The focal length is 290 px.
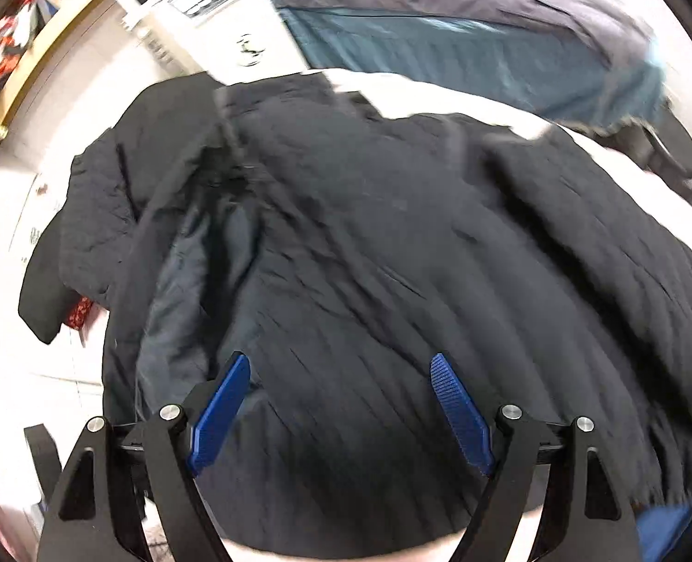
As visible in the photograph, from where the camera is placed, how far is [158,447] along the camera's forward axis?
51mm

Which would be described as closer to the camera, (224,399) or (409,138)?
(224,399)

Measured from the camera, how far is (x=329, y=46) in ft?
3.081

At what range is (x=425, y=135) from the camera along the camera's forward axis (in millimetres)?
197

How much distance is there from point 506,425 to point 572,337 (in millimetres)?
117

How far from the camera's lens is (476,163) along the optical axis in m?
0.186

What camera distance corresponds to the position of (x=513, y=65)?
47.5 centimetres

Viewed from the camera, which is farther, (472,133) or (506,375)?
(472,133)

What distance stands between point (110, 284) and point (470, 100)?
1.726ft

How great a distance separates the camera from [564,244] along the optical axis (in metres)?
0.138

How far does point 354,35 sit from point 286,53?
282 mm

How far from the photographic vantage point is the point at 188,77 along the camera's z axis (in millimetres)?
358

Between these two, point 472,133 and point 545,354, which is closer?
point 545,354

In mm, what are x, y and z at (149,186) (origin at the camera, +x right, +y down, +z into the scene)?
(-298, -144, 338)

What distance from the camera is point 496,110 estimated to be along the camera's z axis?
0.263 m

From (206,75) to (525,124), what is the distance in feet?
1.633

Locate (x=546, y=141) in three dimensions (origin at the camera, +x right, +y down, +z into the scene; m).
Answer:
(0.156, -0.107, 0.159)
